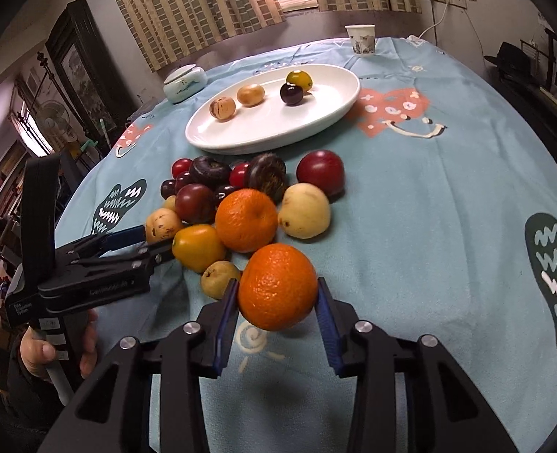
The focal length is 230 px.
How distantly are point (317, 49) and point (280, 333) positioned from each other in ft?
2.24

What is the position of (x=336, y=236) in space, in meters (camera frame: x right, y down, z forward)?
(0.042, 0.007, 0.163)

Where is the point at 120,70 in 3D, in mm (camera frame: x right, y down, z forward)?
(-1181, -1172, 1074)

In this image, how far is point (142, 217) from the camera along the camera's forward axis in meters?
0.25

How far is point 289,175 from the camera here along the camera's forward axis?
0.21 metres

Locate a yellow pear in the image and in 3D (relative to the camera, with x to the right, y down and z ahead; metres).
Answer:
(304, 215), at (0.017, -0.007, 0.148)

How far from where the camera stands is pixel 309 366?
0.372 feet

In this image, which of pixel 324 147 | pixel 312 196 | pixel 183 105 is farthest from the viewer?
pixel 183 105

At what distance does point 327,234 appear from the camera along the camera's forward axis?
166mm

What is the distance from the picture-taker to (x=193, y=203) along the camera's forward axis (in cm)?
19.0

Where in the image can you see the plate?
[208, 137]

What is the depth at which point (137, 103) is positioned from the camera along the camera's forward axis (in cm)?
134.3

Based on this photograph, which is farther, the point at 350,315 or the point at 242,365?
the point at 242,365

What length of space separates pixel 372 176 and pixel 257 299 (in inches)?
5.90

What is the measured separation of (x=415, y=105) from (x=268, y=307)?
11.85 inches

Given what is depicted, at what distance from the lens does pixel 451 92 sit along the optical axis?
0.708ft

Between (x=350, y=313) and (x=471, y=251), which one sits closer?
(x=350, y=313)

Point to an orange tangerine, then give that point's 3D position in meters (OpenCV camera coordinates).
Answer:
(277, 287), at (0.000, 0.027, 0.096)

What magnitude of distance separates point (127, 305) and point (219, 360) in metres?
0.18

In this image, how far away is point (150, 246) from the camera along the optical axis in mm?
151
